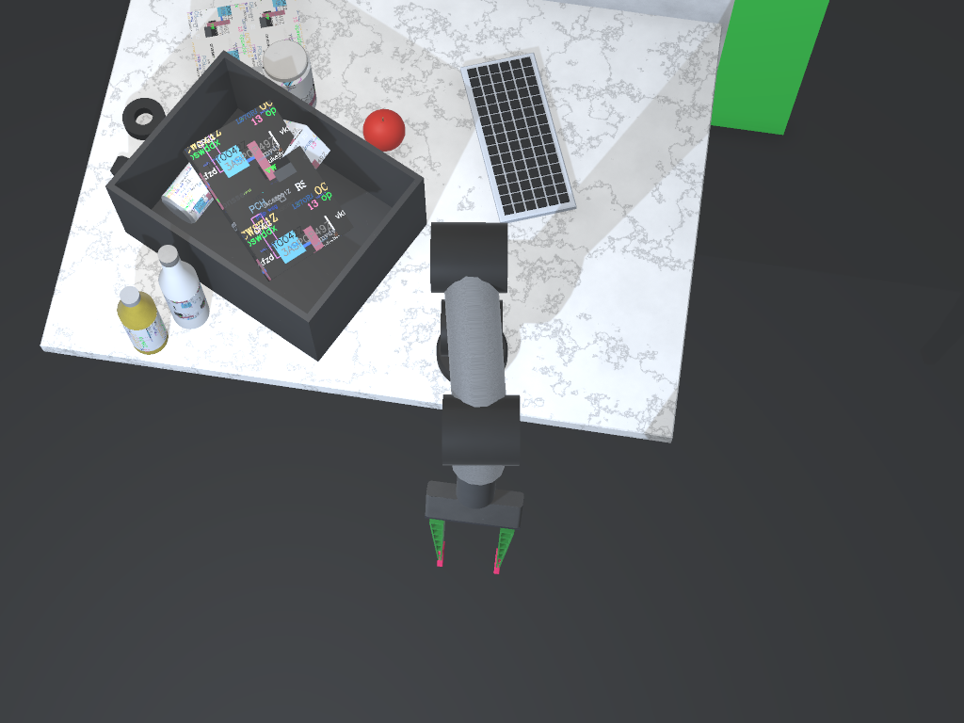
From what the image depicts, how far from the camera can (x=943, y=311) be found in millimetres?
3804

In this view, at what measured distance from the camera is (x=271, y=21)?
3.006 meters

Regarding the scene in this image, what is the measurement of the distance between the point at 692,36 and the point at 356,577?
4.318ft

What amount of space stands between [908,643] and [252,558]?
135.5 cm

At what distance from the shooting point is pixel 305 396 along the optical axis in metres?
3.732

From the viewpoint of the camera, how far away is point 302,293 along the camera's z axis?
9.346 ft

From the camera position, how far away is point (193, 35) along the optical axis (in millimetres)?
2996

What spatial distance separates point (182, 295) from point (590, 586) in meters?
1.257

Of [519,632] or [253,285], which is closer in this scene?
[253,285]

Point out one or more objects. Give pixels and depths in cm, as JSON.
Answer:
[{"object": "book", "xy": [243, 31], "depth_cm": 299.9}, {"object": "jar", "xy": [290, 70], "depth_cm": 283.4}]

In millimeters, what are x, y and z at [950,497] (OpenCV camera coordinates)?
(982, 285, 3654)

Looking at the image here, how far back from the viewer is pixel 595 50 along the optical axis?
118.67 inches

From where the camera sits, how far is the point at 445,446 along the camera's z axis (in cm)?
211.3

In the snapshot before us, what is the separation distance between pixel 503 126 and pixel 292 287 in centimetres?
45.3

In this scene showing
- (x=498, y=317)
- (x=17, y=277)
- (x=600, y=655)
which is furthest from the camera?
(x=17, y=277)

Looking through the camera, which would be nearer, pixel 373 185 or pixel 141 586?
pixel 373 185

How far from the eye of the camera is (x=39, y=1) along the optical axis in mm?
4078

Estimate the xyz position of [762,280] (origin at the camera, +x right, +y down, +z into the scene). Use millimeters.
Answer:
(616, -179, 3829)
